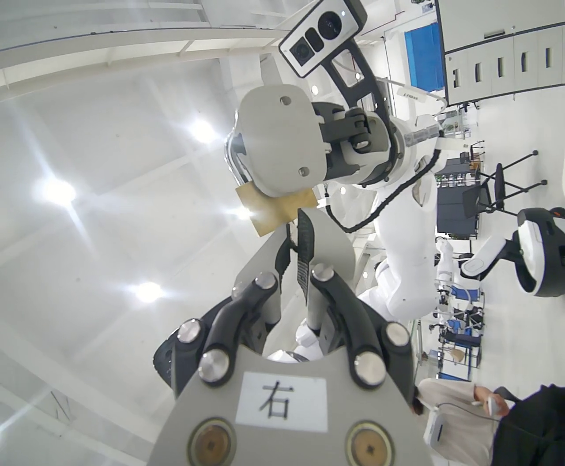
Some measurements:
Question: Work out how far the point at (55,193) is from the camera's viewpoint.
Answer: 89.5 in

